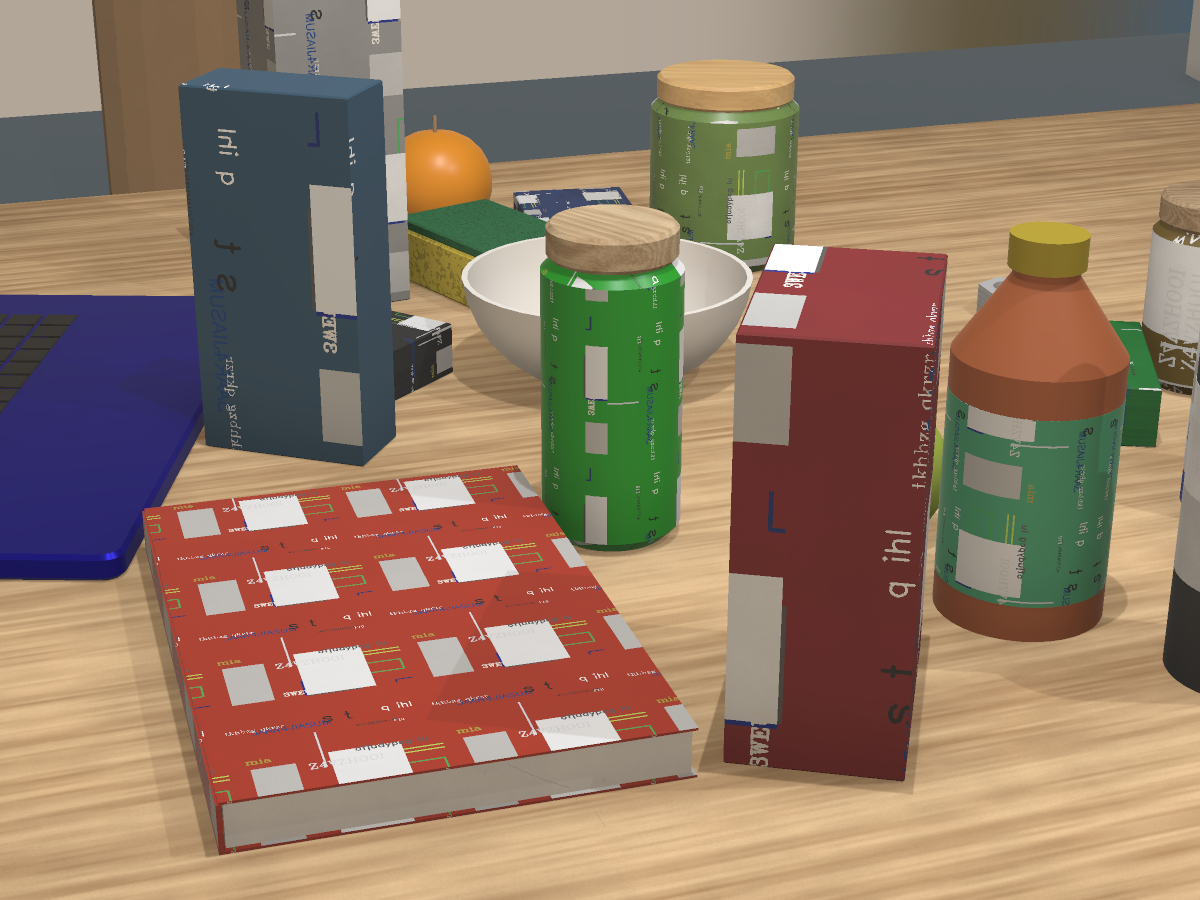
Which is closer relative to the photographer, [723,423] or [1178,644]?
[1178,644]

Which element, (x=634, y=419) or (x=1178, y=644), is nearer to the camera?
(x=1178, y=644)

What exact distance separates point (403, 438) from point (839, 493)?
14.48 inches

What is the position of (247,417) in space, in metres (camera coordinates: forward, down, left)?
(0.971, -0.015, 0.167)

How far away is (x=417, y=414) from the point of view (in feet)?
3.359

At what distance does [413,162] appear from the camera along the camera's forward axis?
4.176ft

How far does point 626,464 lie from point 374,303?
0.166 metres

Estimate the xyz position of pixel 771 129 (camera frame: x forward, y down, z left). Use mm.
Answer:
(1205, -188, -101)

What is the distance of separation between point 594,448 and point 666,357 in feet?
0.158

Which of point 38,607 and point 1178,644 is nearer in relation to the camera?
point 1178,644

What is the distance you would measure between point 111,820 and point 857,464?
274mm

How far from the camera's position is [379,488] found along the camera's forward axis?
2.920 ft

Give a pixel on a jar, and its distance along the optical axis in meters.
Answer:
(726, 155), 1.203 meters

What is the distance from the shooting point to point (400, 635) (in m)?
0.764

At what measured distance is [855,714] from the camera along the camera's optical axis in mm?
701

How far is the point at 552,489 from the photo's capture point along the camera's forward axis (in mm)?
874

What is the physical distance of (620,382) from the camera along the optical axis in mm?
841

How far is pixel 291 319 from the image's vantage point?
3.097ft
